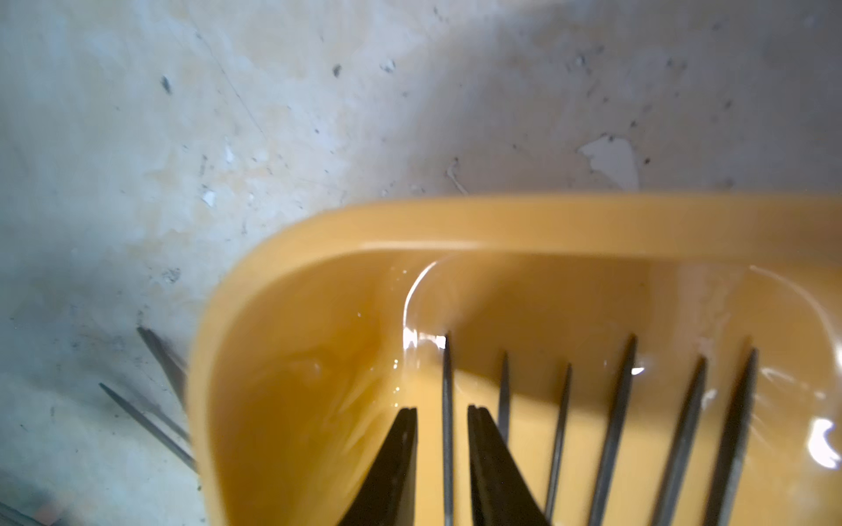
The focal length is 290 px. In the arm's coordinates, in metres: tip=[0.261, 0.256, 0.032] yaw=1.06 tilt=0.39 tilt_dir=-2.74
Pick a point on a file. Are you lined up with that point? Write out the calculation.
File: at (447, 374)
Going straight down, the gripper lands at: (434, 424)
Offset right in the image ≈ -0.002 m
Offset up in the image ≈ 0.005 m
Image right, in the arm's axes = (cos(yaw), sin(yaw)) = (cos(1.06), sin(1.06)) = (0.489, 0.872)
Image up, in the arm's axes = (-sin(yaw), cos(yaw)) = (-0.872, 0.489)
Move = offset right * image right + offset up * image up = -0.002 * (0.489, 0.872) + 0.005 * (-0.872, 0.489) = (-0.005, 0.001) m
Target = tip + move = (0.261, 0.256) + (-0.005, 0.001) = (0.256, 0.257) m
Distance to move = sqrt((-0.005)^2 + 0.001^2) = 0.005 m
Lined up (within 0.02 m)? 0.005 < 0.02, so yes
